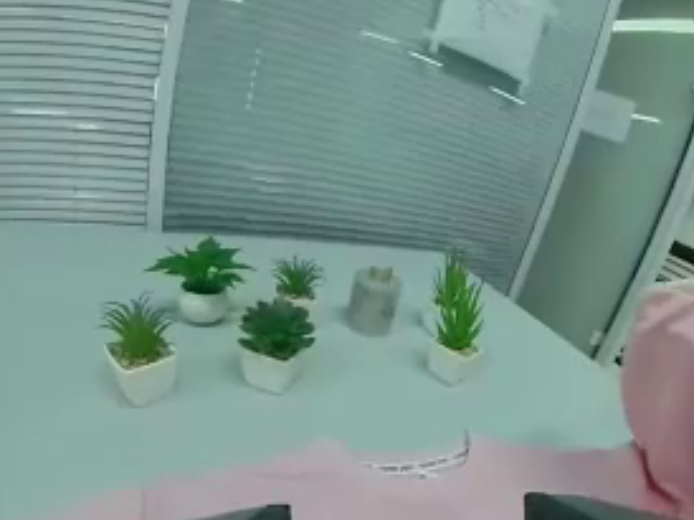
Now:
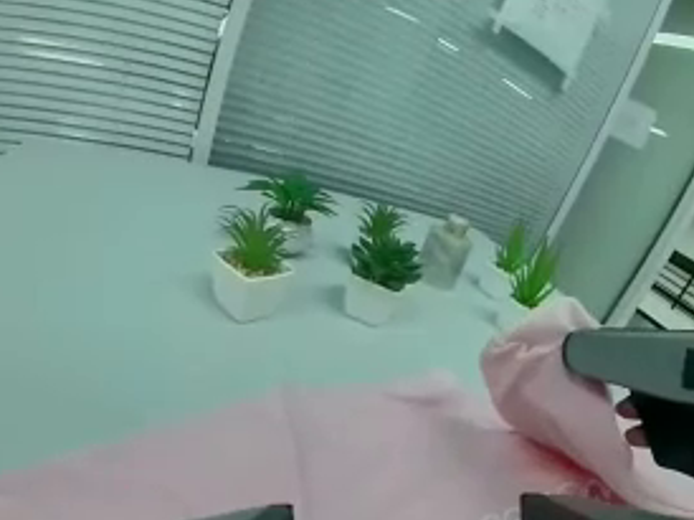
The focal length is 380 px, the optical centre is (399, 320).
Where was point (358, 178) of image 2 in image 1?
[318, 220]
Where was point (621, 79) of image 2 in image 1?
[583, 75]
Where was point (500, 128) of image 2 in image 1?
[457, 147]
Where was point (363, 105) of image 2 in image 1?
[308, 148]
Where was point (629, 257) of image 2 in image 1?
[627, 255]
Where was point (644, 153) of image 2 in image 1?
[626, 145]
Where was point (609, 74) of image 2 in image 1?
[568, 72]
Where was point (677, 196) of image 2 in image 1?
[668, 185]
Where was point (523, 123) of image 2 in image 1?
[482, 138]
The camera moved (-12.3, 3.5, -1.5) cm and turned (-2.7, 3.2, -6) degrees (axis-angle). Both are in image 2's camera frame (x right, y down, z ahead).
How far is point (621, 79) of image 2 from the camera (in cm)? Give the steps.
Same point in image 1: (583, 75)
Lens distortion: too large to triangulate
Depth ≈ 103.2 cm
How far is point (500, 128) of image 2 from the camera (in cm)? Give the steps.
Same point in image 1: (457, 147)
Lens distortion: too large to triangulate
Depth ≈ 96.5 cm
